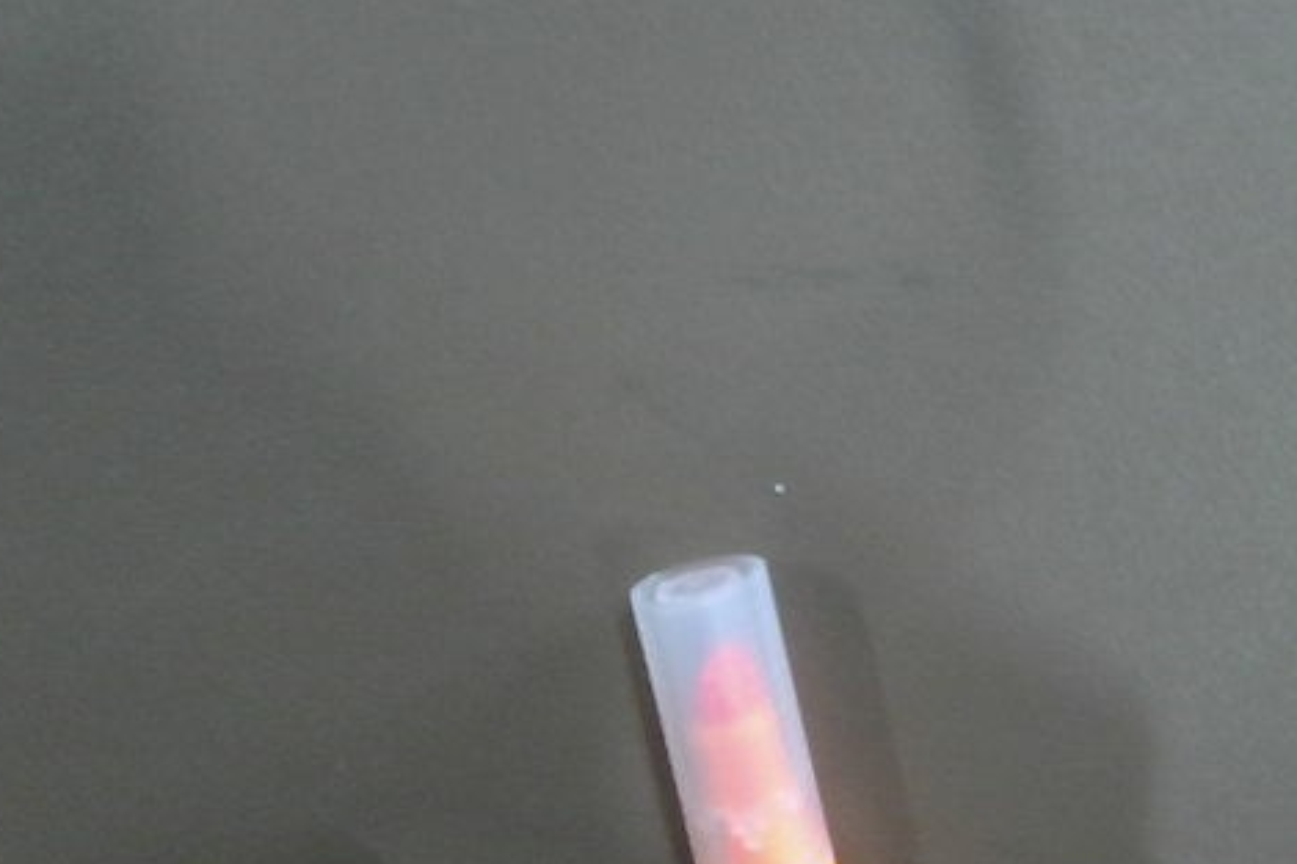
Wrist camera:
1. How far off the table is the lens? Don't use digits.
Fifteen centimetres.
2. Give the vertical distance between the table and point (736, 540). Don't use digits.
Zero centimetres.
